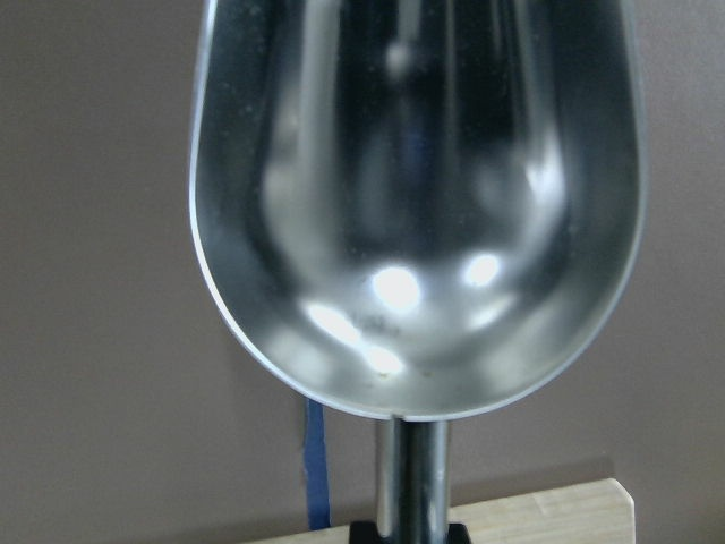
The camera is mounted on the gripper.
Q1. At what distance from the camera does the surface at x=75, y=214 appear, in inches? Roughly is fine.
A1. 8 in.

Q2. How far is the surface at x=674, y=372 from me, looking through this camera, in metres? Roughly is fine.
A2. 0.23 m.

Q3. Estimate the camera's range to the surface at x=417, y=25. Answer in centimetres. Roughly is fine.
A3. 13 cm.

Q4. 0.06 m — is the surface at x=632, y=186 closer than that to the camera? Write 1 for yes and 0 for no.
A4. 0

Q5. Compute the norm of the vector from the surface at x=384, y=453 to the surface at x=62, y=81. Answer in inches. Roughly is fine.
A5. 7 in.

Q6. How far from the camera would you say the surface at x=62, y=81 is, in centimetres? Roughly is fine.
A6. 19 cm.

